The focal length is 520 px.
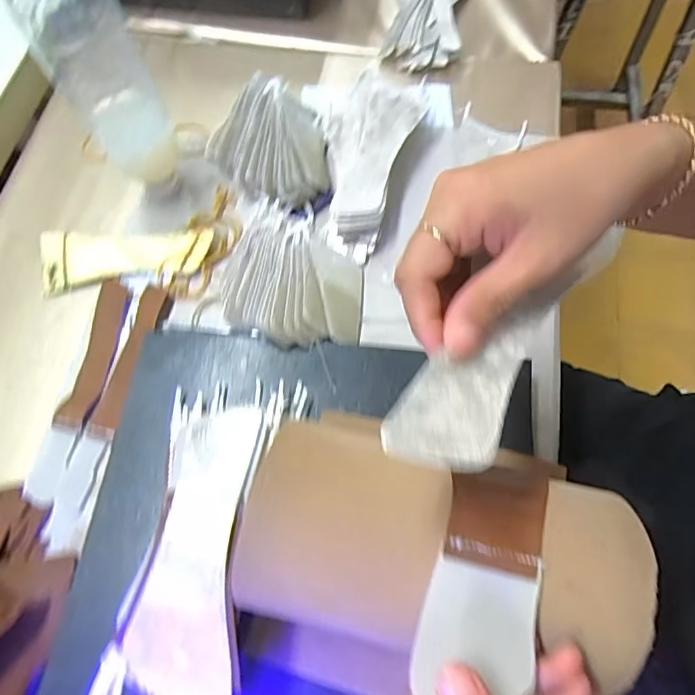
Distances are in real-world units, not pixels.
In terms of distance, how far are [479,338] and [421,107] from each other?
1.125 ft

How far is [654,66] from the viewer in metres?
1.334

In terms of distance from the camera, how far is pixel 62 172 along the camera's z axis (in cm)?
48.0

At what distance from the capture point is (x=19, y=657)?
34.4cm

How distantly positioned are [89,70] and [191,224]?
14.9 centimetres

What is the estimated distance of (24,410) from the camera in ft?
1.367

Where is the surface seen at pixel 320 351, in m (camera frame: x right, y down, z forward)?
(-0.021, 0.003, 0.404)

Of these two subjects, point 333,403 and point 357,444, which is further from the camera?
point 333,403

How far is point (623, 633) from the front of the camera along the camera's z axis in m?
0.219

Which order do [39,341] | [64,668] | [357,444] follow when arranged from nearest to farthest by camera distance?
[357,444] < [64,668] < [39,341]

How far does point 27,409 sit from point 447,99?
0.472 m

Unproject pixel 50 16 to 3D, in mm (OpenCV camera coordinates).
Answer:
(-181, -201, 316)

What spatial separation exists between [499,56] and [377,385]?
39.4 cm

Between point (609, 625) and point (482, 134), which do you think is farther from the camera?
point (482, 134)

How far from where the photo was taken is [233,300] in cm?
41.4

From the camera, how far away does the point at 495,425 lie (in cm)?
20.9

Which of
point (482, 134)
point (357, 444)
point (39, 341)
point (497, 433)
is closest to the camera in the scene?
point (497, 433)

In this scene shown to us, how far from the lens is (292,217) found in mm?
470

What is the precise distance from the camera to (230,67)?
57.8 centimetres

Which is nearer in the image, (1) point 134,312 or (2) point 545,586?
(2) point 545,586

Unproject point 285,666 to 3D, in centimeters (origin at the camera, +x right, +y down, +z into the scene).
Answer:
(-3.8, 19.5, 32.0)

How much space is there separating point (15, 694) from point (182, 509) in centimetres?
18.9
